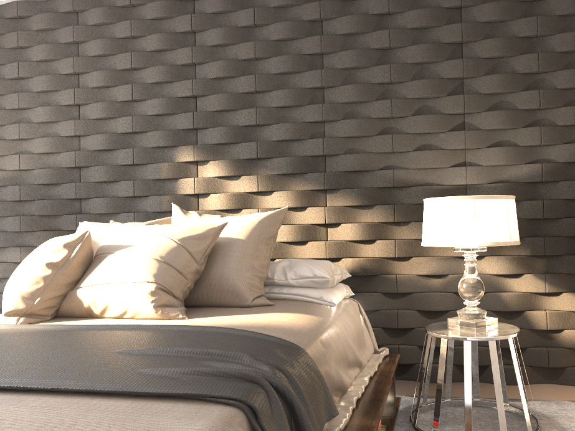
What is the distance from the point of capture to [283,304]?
2579 millimetres

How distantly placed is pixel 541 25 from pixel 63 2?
9.58 ft

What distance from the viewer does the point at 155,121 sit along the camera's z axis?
11.4 ft

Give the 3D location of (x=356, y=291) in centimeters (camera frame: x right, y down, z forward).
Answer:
(39, 44, 313)

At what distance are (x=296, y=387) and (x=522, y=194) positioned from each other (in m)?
1.90

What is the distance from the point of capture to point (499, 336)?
2.37m

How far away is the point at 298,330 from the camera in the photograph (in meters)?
2.12

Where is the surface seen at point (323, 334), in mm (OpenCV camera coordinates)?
(142, 474, 2173)

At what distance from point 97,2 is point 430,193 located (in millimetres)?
2417

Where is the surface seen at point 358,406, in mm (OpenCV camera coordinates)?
(282, 761, 2165)

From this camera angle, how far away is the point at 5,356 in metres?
1.66

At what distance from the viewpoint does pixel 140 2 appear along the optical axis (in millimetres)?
3502

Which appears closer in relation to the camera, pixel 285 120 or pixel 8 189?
pixel 285 120

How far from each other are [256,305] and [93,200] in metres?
1.59

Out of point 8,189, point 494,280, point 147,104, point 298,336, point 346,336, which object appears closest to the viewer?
point 298,336

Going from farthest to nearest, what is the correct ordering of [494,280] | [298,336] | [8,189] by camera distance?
[8,189], [494,280], [298,336]

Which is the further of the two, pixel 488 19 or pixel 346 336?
pixel 488 19

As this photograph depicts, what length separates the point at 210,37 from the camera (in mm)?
3380

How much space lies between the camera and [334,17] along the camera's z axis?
317 centimetres

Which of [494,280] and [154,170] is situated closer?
[494,280]

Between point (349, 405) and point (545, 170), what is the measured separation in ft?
5.42

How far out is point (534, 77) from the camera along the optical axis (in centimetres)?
288

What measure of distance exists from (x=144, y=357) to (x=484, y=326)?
5.26ft
